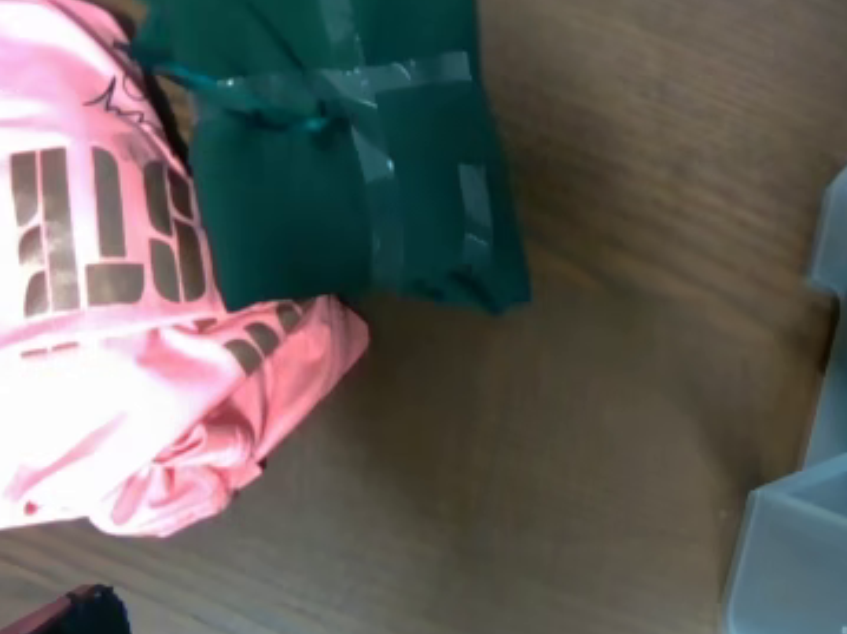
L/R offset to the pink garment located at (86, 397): Left: 5.3 inches
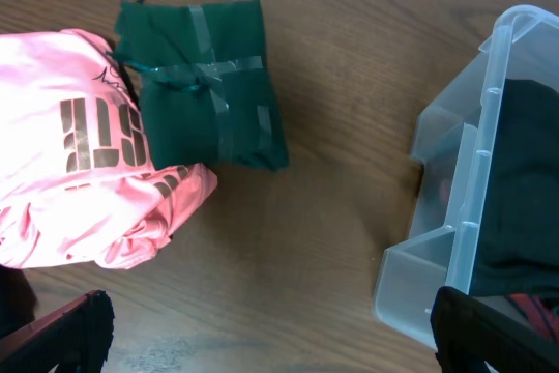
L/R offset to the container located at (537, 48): Right: 8.7 inches
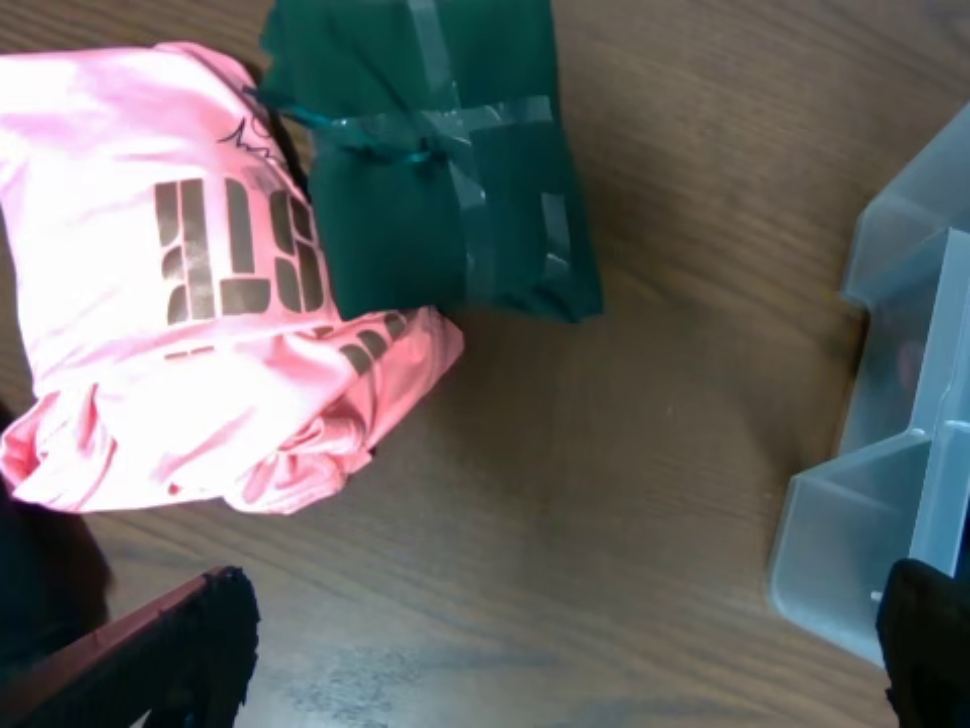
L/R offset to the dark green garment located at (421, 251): Left: 2.2 inches
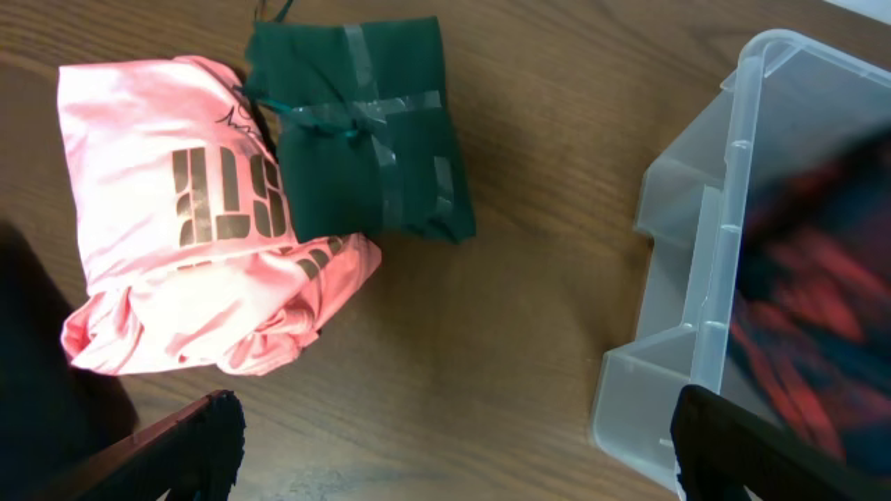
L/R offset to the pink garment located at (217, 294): Left: 5.3 inches
